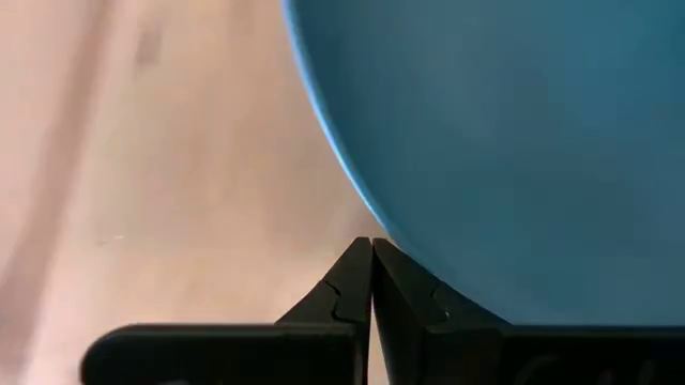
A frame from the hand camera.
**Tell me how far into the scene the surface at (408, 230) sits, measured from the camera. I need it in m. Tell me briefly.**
The estimated depth of the surface at (408, 230) from the camera is 0.10m.

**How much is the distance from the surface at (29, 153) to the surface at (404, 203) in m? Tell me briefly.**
The actual distance between the surface at (29, 153) and the surface at (404, 203) is close to 0.11m.

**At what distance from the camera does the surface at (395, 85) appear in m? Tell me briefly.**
Measured from the camera, the surface at (395, 85) is 0.10m away.

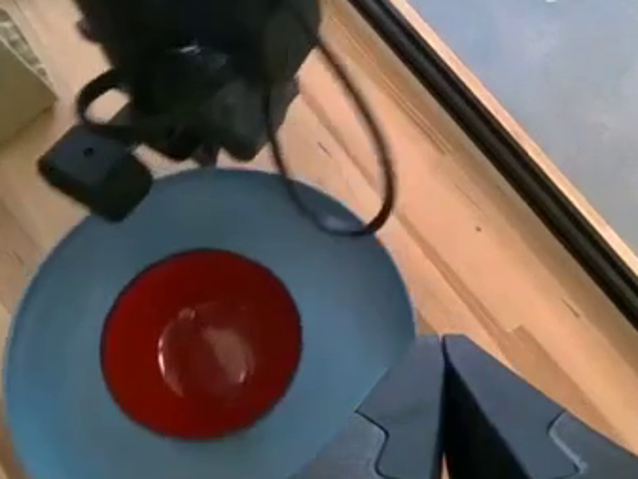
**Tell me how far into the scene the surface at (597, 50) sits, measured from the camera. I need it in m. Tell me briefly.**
The estimated depth of the surface at (597, 50) from the camera is 1.79m.

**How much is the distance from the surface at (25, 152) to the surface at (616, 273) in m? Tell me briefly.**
The actual distance between the surface at (25, 152) and the surface at (616, 273) is close to 0.47m.

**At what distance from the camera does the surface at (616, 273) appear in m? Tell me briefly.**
Measured from the camera, the surface at (616, 273) is 0.46m away.

